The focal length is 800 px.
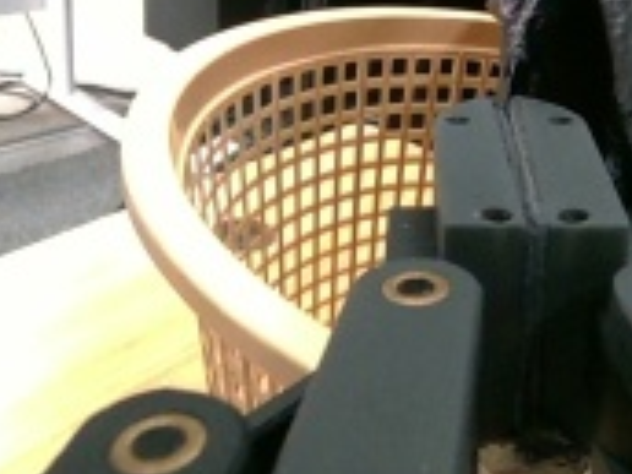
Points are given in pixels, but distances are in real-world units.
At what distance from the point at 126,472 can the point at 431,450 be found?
0.02 m

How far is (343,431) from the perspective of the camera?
6.2cm

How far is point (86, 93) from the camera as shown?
7.513 feet

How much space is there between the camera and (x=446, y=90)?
35.1 centimetres

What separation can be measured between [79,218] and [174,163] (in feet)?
5.35

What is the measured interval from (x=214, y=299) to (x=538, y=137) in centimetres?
7.4

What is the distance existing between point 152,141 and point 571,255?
14.5 cm

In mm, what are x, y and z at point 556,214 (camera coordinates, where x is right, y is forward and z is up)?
(27, 87, 2)

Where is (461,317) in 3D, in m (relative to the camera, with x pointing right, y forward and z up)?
(0.013, 0.072, -0.007)

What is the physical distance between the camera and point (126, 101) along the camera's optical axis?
2.27 m

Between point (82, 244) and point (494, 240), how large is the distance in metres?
0.56

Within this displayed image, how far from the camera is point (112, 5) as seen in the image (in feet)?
9.50

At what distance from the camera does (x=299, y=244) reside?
13.12 inches

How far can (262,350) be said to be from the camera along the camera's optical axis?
5.97 inches

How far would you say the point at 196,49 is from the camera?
26.9cm

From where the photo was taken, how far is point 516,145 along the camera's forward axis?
11.1cm

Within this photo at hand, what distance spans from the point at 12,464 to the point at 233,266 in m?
0.33

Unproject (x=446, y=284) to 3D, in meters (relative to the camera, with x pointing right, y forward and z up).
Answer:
(0.013, 0.077, -0.005)
